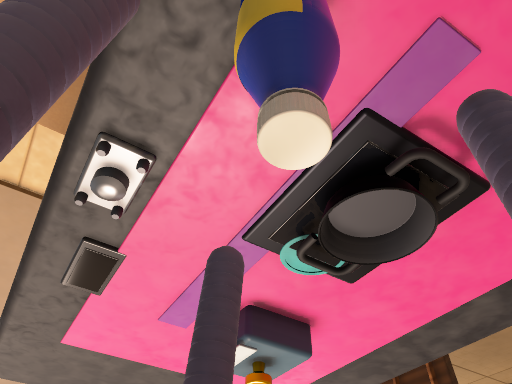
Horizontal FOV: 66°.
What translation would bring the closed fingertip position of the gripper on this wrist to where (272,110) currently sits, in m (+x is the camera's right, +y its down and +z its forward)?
(0.000, -0.013, 0.022)

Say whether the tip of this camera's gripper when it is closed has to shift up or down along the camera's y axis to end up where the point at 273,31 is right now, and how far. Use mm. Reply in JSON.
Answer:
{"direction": "up", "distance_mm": 59}

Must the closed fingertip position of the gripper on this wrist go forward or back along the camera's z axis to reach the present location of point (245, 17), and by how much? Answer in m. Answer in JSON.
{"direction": "forward", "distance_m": 0.077}

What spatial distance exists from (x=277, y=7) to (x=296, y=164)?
8.7cm

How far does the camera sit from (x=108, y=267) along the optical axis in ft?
1.713

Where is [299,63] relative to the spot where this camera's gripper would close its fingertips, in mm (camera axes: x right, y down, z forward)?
(14, -40, 43)

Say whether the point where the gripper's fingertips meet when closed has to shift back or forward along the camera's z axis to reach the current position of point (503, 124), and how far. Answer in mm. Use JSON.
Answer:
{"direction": "back", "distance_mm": 35}

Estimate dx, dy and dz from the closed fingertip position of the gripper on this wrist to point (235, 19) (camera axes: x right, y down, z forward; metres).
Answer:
(-0.023, -0.115, 0.168)

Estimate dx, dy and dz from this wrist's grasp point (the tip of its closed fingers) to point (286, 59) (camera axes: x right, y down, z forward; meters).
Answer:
(0.008, -0.042, 0.044)

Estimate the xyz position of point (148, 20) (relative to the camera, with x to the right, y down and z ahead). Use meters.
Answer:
(-0.084, -0.134, 0.309)

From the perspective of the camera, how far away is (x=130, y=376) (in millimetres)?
801

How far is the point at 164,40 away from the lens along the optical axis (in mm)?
319

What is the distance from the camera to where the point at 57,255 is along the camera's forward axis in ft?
1.713

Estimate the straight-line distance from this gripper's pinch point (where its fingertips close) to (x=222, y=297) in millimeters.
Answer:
66

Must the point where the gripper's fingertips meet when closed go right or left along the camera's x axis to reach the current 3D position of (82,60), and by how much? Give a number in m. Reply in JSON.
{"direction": "left", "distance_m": 0.040}

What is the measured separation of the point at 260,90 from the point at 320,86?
28 millimetres

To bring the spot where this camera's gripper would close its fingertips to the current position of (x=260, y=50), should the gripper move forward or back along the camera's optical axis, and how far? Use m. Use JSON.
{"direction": "forward", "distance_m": 0.055}

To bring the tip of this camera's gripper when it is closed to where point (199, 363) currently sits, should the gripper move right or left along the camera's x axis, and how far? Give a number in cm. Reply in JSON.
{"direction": "left", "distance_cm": 2.6}

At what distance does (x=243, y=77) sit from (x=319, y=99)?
2.30 inches

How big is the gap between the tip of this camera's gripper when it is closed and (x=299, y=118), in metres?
0.023
